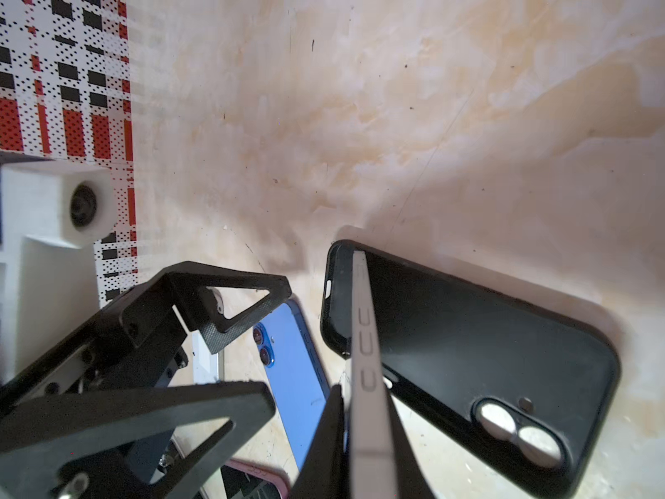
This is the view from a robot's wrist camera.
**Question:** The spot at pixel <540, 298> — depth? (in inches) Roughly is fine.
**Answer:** 5 inches.

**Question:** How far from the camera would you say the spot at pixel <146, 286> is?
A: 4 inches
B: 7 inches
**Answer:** B

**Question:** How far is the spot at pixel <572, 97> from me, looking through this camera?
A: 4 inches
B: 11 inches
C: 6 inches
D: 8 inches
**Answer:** A

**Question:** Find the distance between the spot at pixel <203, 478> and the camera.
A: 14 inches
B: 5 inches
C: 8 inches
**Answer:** B

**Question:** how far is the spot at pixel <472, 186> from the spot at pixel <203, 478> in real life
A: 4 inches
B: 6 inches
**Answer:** B

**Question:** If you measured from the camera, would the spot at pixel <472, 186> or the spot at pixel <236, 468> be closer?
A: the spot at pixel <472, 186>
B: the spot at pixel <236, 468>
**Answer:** A

